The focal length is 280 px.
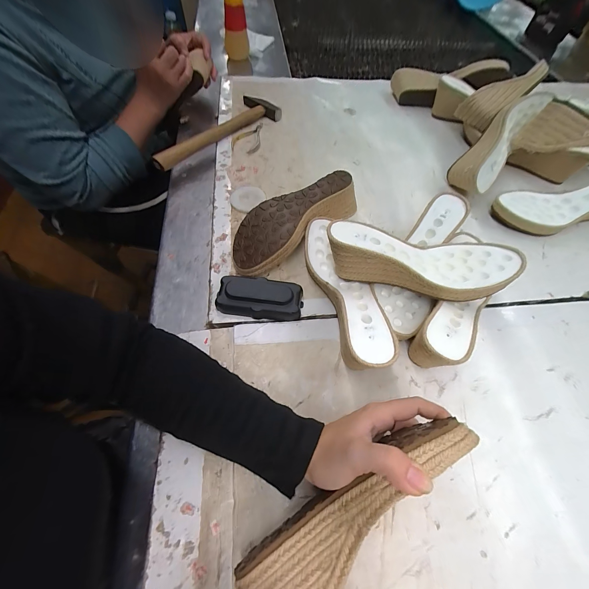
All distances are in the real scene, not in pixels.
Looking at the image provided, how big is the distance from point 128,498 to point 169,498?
0.045 meters

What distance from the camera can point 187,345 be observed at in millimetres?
289

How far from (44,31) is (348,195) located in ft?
1.694

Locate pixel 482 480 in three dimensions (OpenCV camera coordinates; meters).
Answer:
(0.189, 0.187, 0.280)

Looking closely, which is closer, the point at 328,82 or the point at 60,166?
the point at 60,166

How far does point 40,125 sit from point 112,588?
598mm

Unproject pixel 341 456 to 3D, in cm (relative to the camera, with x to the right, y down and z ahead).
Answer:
(3.5, 12.0, 20.6)

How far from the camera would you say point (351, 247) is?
12.10 inches

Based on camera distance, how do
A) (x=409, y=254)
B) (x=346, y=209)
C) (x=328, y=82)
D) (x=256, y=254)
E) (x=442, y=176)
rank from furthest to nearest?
(x=328, y=82), (x=442, y=176), (x=346, y=209), (x=256, y=254), (x=409, y=254)

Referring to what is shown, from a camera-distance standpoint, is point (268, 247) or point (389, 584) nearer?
point (389, 584)

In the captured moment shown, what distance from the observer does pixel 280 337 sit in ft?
1.131

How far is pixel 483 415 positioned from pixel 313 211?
0.326 meters

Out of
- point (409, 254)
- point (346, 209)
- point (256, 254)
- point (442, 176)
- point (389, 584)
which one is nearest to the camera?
point (389, 584)

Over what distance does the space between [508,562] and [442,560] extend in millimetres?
59

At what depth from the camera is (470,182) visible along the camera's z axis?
17.67 inches

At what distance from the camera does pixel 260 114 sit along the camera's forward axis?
58.3 centimetres

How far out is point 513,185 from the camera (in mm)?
485

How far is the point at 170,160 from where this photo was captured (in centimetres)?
46.8

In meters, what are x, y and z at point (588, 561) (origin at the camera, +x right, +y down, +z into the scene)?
(0.263, 0.239, 0.249)

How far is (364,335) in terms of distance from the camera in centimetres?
28.9

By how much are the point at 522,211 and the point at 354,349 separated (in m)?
0.386

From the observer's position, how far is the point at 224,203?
1.483 ft

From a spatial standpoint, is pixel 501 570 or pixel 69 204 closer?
pixel 501 570
